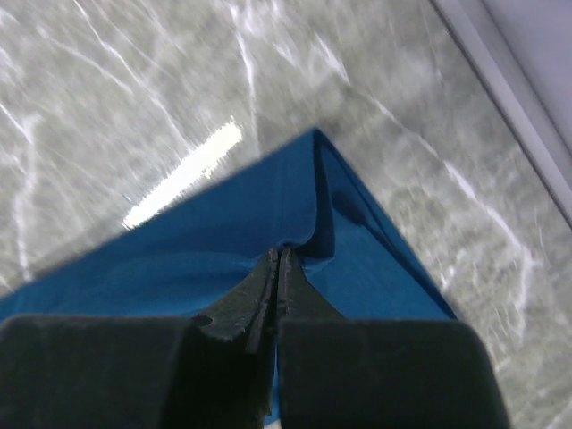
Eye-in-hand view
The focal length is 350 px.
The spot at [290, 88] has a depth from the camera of 21.7 centimeters.
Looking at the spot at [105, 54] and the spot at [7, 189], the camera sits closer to the spot at [105, 54].
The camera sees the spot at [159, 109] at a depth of 23.2 centimeters.
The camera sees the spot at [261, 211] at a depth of 24.5 centimeters.
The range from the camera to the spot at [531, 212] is 22.9 centimeters.
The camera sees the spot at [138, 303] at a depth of 27.9 centimeters.
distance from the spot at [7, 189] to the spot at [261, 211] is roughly 20.3 centimeters
